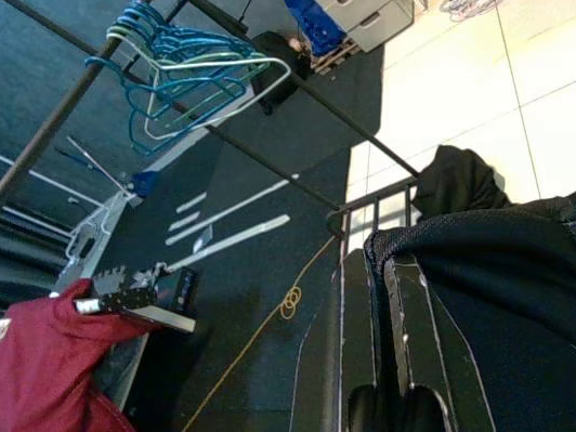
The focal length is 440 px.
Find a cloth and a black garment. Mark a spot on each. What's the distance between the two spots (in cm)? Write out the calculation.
Cloth: pixel (458, 183), depth ≈ 105.6 cm
Black garment: pixel (551, 263), depth ≈ 12.3 cm
Offset in the image plane ≈ 22.3 cm
Depth offset = 105.6 - 12.3 = 93.3 cm
Distance = √(offset in the image plane² + depth offset²) = √(22.3² + 93.3²) = 95.9 cm
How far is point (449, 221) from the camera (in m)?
0.12
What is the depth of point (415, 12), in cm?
184.7
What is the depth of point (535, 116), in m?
1.13
